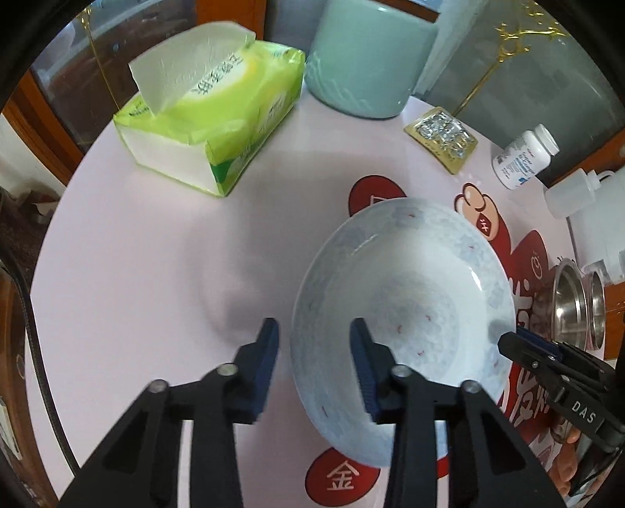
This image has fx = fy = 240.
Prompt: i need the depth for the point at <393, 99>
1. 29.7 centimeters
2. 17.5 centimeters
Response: 2

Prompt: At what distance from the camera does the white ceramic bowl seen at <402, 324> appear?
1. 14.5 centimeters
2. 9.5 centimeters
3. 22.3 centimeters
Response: 1

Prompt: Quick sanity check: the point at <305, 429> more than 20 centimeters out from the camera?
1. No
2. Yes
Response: 1

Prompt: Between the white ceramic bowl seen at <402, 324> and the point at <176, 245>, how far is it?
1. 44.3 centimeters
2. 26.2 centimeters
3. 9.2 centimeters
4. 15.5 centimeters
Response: 4

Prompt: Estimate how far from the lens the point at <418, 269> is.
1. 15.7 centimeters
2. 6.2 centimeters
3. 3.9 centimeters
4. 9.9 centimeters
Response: 1

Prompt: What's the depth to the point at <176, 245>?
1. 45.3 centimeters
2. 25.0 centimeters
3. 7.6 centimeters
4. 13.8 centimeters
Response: 4

